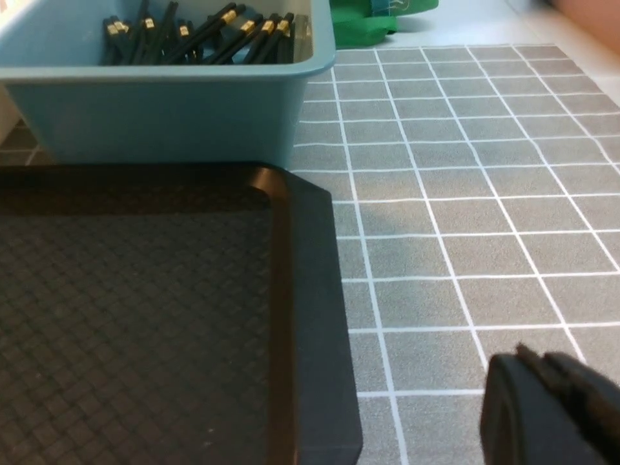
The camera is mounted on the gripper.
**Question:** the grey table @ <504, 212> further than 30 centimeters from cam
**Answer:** Yes

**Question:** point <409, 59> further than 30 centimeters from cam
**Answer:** Yes

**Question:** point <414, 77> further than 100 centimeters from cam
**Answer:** No

